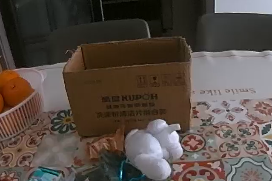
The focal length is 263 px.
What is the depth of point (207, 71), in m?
0.74
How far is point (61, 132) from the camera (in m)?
0.55
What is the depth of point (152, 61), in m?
0.58
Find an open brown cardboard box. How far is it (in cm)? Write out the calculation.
Location: (129, 87)
Endpoints: (66, 91), (190, 82)
Apparent span = √((190 - 66)² + (91 - 82)²) = 124 px
True span ≈ 22.8 cm
Distance from the camera = focal length × true span / apparent span = 263 × 22.8 / 124 = 48.4 cm
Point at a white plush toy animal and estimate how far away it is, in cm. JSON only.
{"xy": [154, 146], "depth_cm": 40.3}
